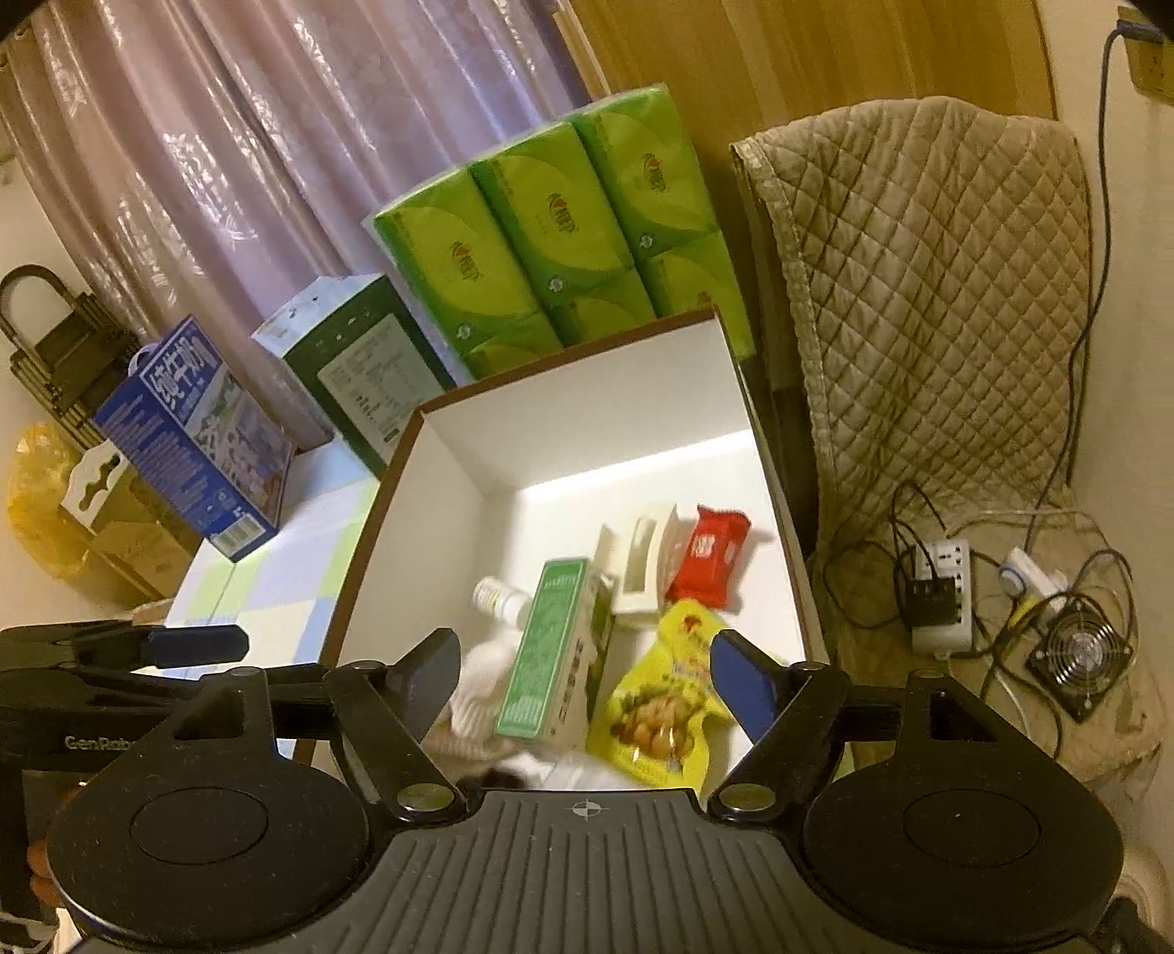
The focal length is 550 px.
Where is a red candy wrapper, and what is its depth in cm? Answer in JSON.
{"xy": [719, 534], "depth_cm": 34.0}
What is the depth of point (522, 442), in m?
0.444
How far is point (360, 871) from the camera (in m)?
0.044
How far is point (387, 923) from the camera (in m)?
0.037
